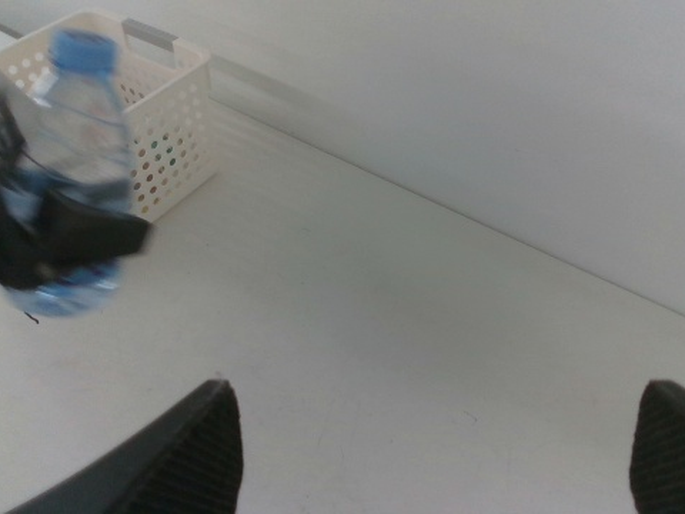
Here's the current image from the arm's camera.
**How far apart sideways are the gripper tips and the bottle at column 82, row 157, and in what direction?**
17.1 cm left

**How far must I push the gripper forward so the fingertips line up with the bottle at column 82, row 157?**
22.7 cm

